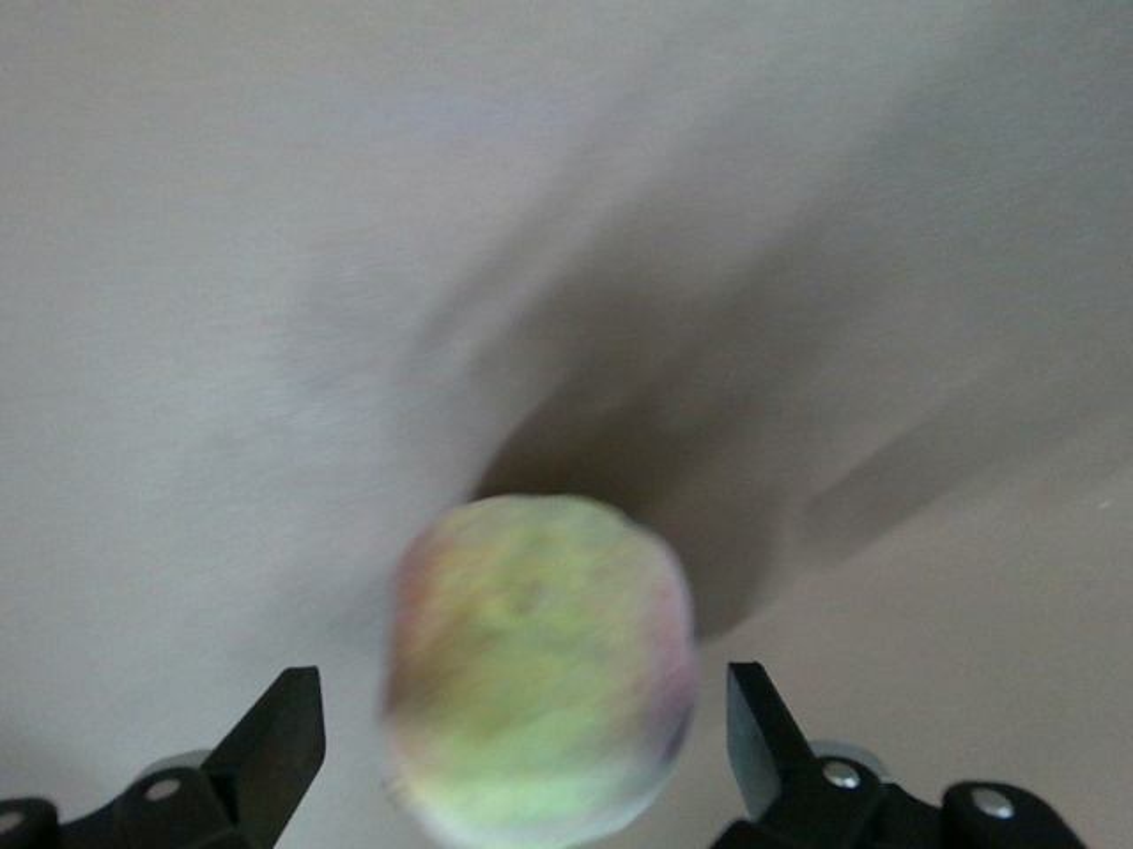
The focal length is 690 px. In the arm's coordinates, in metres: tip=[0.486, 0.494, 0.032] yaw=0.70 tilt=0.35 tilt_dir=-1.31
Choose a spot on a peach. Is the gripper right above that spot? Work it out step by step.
Peach: pixel (540, 685)
Going straight down, the gripper lands at: (525, 676)
Gap right in the picture: about 0.008 m
Gap up in the picture: about 0.021 m
Picture right, in the arm's axes = (cos(yaw), sin(yaw)) = (cos(0.70), sin(0.70)) = (0.765, 0.644)
Picture up, in the arm's axes = (-sin(yaw), cos(yaw)) = (-0.644, 0.765)
Move = gap right * picture right + gap up * picture up = 0.008 * (0.765, 0.644) + 0.021 * (-0.644, 0.765) = (-0.007, 0.021) m
Target = tip + move = (0.486, 0.494) + (-0.007, 0.021) = (0.479, 0.515) m
Length of the move = sqrt((-0.007)^2 + 0.021^2) = 0.022 m
Lined up (within 0.02 m)? 0.022 >= 0.02, so no
